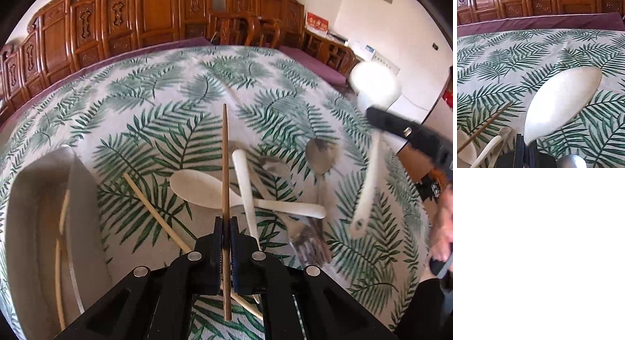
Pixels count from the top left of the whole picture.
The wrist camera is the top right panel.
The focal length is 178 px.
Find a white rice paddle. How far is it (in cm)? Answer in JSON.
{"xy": [561, 100], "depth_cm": 10.7}
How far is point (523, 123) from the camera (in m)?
0.28
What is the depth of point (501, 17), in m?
1.27
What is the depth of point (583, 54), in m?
0.41
